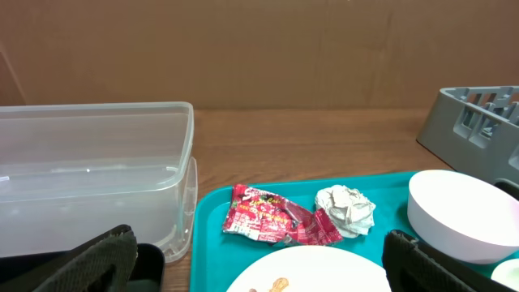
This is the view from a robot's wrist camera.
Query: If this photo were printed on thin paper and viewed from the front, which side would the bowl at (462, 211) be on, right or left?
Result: right
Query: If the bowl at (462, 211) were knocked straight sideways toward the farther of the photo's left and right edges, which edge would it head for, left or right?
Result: left
